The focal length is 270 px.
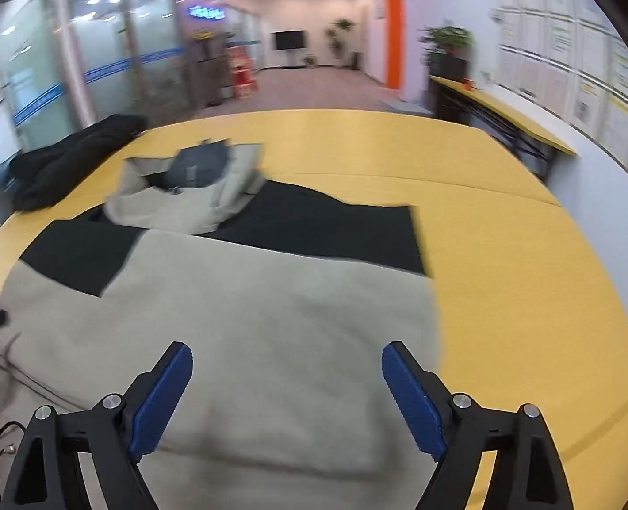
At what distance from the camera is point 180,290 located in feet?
0.62

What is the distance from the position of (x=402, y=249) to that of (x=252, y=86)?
4.80 m

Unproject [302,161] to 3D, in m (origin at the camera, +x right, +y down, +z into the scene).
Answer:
(-0.014, -0.125, 0.351)

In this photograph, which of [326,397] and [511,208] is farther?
[511,208]

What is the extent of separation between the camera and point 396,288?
191 millimetres

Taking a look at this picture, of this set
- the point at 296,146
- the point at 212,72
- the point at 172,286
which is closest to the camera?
the point at 172,286

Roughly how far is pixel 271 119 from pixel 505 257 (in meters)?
0.47

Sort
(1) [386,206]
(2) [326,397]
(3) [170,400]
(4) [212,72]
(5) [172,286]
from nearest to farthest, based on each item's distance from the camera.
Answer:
1. (3) [170,400]
2. (2) [326,397]
3. (5) [172,286]
4. (1) [386,206]
5. (4) [212,72]

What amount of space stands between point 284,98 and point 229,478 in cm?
391.8

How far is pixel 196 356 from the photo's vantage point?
0.15m

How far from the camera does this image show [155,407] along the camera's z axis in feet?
0.21

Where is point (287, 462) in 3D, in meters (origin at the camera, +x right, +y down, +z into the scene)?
(-0.011, 0.108, 0.112)

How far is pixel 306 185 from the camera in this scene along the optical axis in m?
0.31

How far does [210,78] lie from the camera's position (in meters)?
3.44

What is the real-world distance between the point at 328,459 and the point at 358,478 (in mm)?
20

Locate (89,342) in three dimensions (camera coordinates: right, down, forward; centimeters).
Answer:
(-17.4, 6.7, 15.2)

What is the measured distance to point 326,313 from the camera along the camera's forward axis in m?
0.18

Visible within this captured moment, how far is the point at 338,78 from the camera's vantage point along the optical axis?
4.30 m

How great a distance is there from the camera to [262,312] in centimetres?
17.9

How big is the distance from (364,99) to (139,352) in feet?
12.58

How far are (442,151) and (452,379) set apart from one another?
368 mm

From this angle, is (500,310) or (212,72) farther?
(212,72)

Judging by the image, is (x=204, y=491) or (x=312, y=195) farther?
(x=312, y=195)
